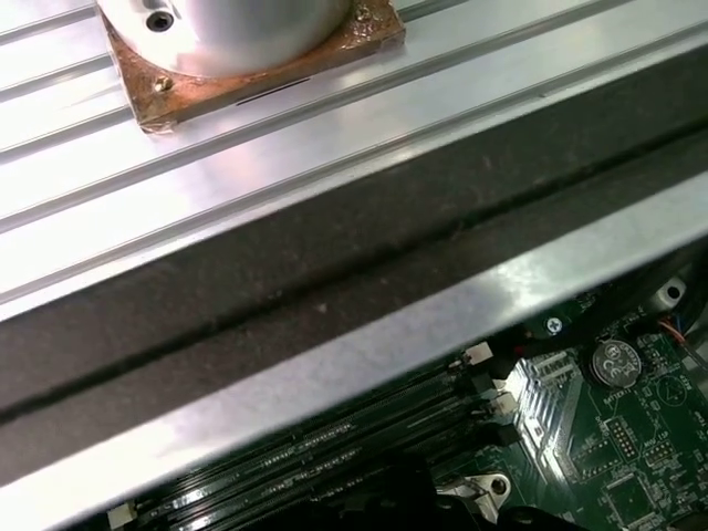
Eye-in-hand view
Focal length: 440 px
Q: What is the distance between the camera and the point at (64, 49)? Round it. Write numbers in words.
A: twenty-six centimetres
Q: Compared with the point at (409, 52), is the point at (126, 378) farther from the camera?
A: no
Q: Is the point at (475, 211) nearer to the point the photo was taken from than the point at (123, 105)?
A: yes
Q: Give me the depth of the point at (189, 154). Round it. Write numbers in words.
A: twenty-four centimetres
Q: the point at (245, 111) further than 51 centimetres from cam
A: no
